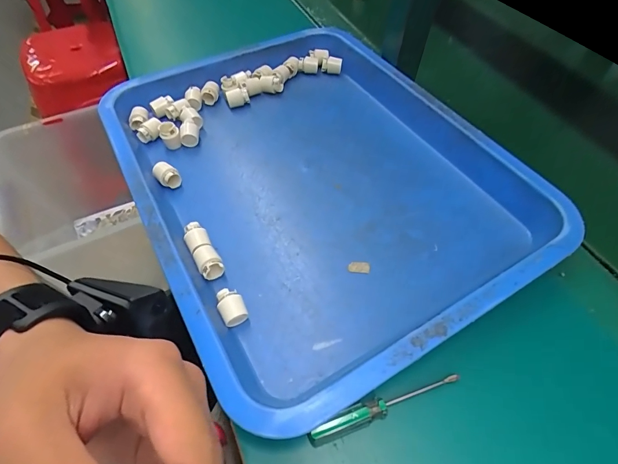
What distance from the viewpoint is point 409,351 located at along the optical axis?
0.251 m

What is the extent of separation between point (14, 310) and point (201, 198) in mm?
210

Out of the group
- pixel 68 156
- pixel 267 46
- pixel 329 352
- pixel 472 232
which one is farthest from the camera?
pixel 68 156

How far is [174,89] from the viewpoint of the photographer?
0.450 metres

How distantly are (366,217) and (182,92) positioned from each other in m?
0.289

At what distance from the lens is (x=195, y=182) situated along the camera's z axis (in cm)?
38.9

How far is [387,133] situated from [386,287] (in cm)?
20.0

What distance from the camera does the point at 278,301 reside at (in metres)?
0.310

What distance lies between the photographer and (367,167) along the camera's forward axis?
1.289ft

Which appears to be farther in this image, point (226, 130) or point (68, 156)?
point (68, 156)

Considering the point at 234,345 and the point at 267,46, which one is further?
the point at 267,46

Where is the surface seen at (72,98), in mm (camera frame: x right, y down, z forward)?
(-669, -375, 1023)

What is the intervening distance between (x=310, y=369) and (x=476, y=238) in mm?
199

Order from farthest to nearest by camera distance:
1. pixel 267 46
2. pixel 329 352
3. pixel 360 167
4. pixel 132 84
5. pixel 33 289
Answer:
pixel 267 46 > pixel 132 84 > pixel 360 167 > pixel 329 352 > pixel 33 289

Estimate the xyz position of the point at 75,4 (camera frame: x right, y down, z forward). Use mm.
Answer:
(-1205, -1171, 1865)

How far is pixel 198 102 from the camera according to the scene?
0.453m

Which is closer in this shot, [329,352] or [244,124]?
[329,352]

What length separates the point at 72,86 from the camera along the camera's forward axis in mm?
1029

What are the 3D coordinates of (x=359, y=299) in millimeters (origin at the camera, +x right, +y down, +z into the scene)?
(43, 58, 310)

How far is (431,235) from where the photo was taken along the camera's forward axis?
349 mm

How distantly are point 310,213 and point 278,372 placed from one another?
0.152 meters

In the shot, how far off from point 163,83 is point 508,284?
1.422ft

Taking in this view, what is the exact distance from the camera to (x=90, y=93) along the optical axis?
102.4cm
